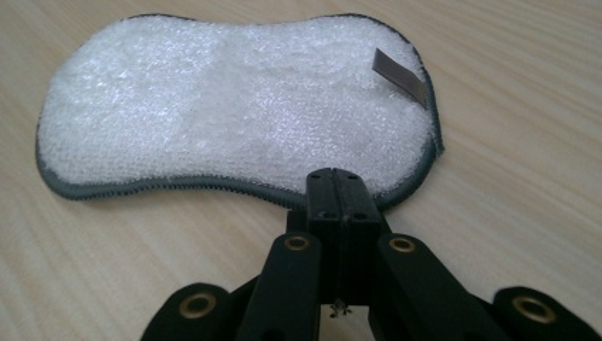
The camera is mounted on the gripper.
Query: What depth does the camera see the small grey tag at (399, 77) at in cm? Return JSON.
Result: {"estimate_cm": 13.7}
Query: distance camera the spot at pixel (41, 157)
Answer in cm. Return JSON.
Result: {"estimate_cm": 13.2}
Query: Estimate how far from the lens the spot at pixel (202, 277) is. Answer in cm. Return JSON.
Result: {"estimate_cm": 11.2}
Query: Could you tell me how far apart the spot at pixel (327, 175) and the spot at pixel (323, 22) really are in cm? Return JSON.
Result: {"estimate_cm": 9.5}
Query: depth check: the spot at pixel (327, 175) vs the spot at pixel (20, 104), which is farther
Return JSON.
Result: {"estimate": "spot at pixel (20, 104)"}
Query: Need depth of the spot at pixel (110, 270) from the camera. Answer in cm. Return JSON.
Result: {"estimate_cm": 11.5}
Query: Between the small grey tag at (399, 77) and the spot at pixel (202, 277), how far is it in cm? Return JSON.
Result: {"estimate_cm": 11.6}
